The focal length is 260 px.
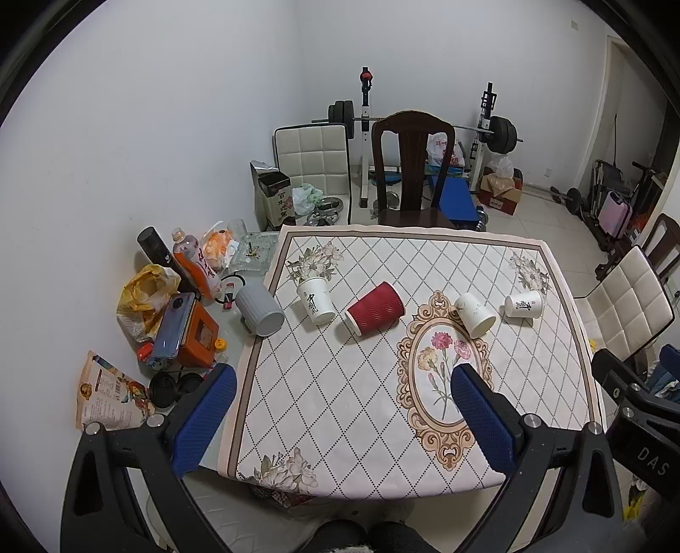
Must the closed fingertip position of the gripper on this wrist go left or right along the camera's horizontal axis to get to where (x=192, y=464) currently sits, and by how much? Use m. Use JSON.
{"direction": "left", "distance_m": 0.054}

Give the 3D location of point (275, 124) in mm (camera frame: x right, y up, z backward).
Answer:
(-380, 935, -1247)

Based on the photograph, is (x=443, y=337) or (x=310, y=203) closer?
(x=443, y=337)

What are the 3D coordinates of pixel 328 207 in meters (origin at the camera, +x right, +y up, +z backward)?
(-0.071, 0.428, -1.345)

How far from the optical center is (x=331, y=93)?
5.685 feet

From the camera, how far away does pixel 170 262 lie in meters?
0.518

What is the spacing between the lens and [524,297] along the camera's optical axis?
52.0 centimetres

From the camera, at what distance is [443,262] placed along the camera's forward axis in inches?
26.72

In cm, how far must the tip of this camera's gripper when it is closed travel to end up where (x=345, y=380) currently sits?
40.4

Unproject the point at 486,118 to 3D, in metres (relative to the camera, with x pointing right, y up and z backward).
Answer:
(1.171, 1.368, -1.542)

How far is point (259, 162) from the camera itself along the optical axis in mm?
1112

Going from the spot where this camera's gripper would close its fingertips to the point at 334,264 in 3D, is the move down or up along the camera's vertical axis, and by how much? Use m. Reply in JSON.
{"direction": "up", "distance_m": 0.097}

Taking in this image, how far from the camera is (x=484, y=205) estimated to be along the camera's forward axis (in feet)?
6.632

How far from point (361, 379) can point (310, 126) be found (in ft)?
4.180

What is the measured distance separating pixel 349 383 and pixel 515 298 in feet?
1.431

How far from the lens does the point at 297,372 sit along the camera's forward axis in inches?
20.50

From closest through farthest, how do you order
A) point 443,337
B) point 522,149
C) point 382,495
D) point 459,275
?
point 382,495, point 443,337, point 459,275, point 522,149

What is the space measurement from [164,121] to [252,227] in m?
0.702

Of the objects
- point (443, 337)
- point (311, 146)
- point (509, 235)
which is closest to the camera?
point (443, 337)

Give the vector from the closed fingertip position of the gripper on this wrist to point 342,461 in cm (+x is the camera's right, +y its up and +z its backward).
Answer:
(0.1, -28.5, -27.3)

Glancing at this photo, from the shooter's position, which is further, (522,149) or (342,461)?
(522,149)

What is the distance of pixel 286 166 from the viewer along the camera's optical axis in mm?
1345

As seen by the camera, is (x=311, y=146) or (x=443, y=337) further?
(x=311, y=146)

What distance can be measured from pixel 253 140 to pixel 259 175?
178 millimetres

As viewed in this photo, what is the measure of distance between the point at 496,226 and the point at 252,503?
2308 millimetres

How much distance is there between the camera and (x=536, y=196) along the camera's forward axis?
215.8cm

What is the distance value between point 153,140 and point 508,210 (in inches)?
98.14
